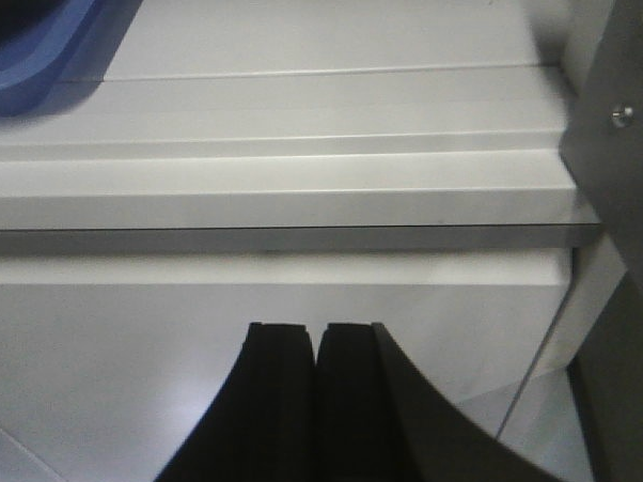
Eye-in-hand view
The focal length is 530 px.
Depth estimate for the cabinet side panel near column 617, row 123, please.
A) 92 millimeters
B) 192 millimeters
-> B)
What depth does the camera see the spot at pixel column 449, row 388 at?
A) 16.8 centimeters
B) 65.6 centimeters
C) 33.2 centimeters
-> C)
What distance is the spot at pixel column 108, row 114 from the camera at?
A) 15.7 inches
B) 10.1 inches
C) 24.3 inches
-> B)
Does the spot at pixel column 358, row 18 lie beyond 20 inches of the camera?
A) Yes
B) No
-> B)
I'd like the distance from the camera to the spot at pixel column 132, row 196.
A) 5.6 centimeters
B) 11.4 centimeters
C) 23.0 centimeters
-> C)
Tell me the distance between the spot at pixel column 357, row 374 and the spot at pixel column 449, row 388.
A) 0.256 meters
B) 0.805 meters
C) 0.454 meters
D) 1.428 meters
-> A)
